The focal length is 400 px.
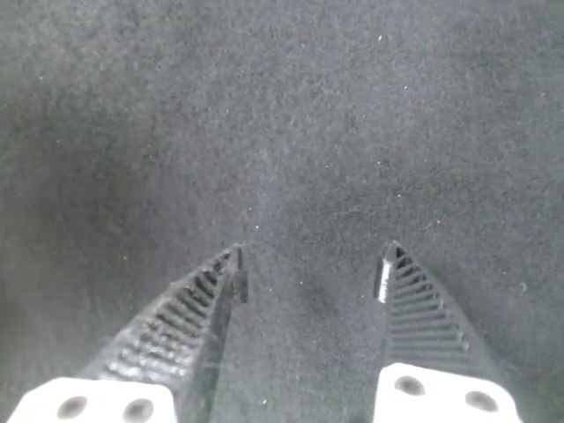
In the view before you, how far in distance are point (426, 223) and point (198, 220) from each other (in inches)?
3.35

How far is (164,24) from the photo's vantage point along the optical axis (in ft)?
0.511

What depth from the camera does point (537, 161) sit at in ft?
0.476

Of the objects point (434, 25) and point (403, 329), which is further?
point (434, 25)

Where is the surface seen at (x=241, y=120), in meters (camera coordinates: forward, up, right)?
(0.153, 0.033, -0.014)

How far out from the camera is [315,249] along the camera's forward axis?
0.150 metres

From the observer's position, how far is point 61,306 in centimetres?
15.7

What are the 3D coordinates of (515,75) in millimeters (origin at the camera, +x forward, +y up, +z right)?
(146, 47, 87)

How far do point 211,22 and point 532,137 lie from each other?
0.415 feet

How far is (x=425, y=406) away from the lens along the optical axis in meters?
0.071

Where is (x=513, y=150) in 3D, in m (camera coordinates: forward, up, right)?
(0.146, 0.020, 0.086)

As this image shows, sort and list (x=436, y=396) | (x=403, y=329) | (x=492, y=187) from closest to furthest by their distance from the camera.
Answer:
(x=436, y=396), (x=403, y=329), (x=492, y=187)

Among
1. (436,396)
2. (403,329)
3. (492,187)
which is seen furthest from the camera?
(492,187)

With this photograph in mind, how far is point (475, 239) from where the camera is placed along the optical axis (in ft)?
0.480

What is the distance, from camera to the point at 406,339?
90 millimetres

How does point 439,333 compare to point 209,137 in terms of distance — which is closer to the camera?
point 439,333

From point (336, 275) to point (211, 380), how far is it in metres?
0.067

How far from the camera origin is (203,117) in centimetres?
15.4

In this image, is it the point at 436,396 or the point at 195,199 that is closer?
the point at 436,396

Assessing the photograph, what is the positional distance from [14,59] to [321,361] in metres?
0.169

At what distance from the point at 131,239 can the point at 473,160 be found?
13.2 cm

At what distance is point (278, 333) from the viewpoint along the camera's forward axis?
15.1 centimetres

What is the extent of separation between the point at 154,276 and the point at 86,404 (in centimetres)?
8.3
